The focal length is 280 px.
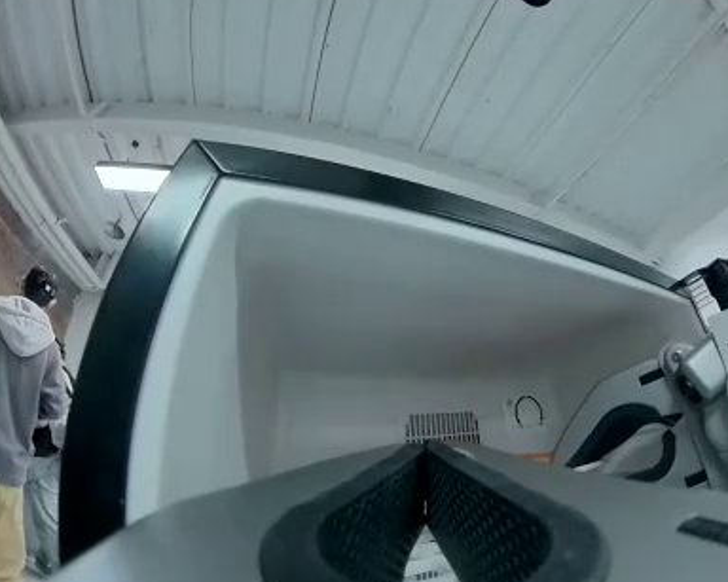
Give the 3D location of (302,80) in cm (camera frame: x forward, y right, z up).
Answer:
(142.5, -37.9, 116.4)

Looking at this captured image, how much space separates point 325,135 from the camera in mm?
1611

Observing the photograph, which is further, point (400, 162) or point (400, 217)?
point (400, 162)

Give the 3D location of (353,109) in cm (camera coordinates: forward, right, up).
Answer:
(156.4, -9.2, 107.3)

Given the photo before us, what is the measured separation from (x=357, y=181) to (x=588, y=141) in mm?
2325

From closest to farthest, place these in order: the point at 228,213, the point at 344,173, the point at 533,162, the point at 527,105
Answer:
the point at 228,213 < the point at 344,173 < the point at 527,105 < the point at 533,162

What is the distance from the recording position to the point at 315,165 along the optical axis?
121 mm

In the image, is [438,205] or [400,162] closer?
[438,205]

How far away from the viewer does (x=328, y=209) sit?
0.371ft

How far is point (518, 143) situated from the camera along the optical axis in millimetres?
1640

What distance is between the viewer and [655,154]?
4.678 ft

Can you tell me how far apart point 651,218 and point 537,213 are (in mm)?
1548

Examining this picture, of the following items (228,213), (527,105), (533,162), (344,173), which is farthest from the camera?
(533,162)

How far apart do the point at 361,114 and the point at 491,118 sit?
80.5 centimetres

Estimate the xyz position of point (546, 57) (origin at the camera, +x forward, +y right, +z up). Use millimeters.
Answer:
(1143, 945, 1336)

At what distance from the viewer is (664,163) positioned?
4.796ft

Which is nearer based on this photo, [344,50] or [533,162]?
[344,50]

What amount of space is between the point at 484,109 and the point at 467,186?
1.674ft

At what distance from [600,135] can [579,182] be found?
441 millimetres

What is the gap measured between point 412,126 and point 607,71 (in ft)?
4.176

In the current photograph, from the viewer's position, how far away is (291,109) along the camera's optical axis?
1573 millimetres

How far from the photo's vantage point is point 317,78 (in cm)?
141.2

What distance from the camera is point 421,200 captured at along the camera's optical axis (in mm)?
126
